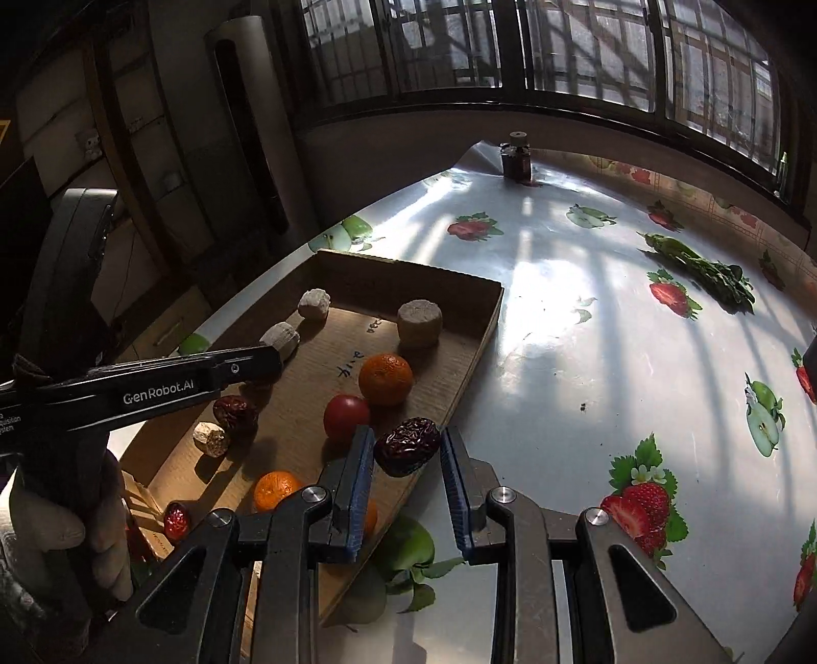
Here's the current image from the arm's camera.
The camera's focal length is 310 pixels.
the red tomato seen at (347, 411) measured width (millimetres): 29
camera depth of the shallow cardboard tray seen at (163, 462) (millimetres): 202
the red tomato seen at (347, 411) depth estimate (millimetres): 186
